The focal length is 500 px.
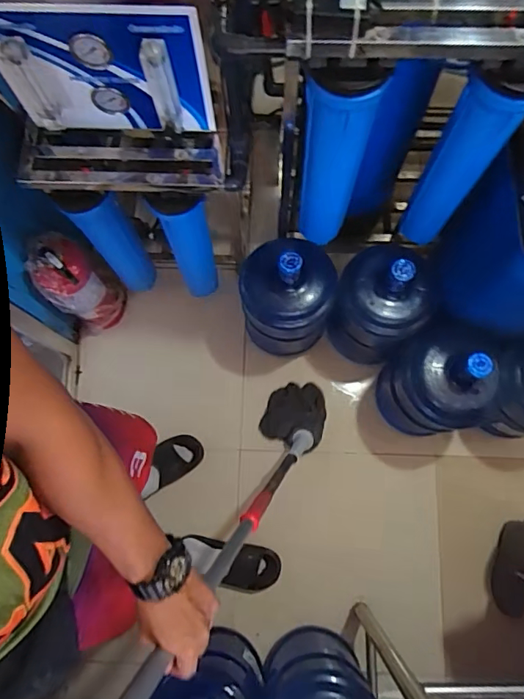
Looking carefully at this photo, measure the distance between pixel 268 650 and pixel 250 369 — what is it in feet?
2.580

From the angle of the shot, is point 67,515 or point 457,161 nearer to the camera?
point 67,515

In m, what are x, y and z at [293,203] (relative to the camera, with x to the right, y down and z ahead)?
(0.106, -0.482, 1.645)

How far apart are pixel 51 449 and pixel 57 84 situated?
2.272ft

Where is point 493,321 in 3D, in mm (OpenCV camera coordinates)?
(541, -64, 1161)

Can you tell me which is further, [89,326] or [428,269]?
[89,326]

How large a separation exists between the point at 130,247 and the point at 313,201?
57.0cm

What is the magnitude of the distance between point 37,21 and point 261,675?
145.3 cm

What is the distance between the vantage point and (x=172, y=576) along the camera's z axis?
0.542 m

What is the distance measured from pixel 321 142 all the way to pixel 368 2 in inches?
8.45

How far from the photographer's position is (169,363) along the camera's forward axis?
1.583 meters

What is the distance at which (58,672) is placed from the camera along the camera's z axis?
0.603 m

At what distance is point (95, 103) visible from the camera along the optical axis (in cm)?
87.9

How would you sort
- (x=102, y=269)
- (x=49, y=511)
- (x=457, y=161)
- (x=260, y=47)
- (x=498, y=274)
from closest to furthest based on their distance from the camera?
(x=49, y=511)
(x=260, y=47)
(x=457, y=161)
(x=498, y=274)
(x=102, y=269)

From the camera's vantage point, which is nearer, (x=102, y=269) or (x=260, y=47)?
(x=260, y=47)

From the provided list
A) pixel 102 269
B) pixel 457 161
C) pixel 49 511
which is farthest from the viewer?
pixel 102 269

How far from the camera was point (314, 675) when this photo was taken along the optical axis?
1.068m

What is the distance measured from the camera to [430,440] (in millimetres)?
1537

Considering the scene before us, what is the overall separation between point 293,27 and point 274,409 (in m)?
1.065

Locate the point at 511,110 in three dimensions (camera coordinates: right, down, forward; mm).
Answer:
(362, -346, 719)

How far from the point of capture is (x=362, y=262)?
4.208ft

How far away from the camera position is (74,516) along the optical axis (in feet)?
1.572

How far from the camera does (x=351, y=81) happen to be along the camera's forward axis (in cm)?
69.1
